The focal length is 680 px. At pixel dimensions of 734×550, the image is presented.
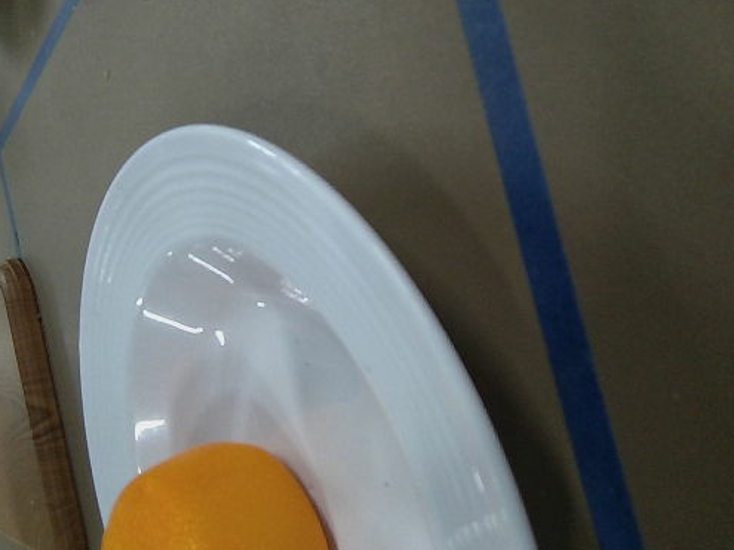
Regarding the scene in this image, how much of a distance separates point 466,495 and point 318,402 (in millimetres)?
87

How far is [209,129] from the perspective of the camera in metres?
0.164

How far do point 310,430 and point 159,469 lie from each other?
4.7 cm

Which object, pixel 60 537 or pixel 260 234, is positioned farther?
pixel 60 537

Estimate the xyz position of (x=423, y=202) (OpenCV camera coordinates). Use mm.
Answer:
(13, -17, 165)

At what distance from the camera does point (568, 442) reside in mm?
143

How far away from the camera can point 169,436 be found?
25.4 cm

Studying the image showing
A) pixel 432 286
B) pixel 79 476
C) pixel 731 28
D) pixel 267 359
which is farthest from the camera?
pixel 79 476

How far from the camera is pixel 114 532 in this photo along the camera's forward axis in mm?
198

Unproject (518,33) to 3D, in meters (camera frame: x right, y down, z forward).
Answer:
(0.030, -0.048, 0.139)

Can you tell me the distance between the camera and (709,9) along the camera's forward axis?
0.113 meters

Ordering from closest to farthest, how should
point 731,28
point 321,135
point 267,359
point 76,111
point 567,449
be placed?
point 731,28 < point 567,449 < point 321,135 < point 267,359 < point 76,111

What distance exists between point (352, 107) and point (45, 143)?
265 millimetres

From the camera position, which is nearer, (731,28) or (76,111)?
(731,28)

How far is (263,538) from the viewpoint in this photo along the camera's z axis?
18.7 cm

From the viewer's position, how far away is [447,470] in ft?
0.402

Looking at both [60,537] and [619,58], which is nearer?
[619,58]

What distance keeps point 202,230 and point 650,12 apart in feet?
0.390

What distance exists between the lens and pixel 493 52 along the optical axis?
0.144 m

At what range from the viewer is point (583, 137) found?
13.2 cm

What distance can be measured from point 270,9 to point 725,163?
0.134 m

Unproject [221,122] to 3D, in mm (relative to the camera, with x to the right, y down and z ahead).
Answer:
(-49, -51, 229)
